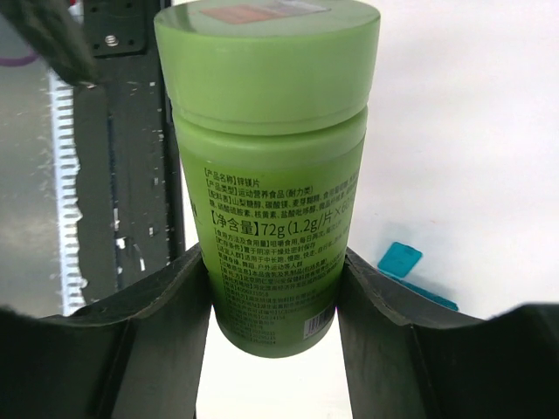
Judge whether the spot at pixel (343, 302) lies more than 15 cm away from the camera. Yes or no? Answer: no
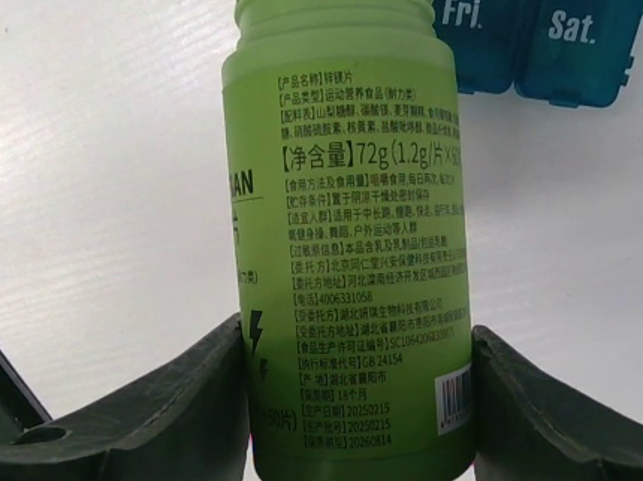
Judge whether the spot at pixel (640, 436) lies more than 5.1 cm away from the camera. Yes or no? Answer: yes
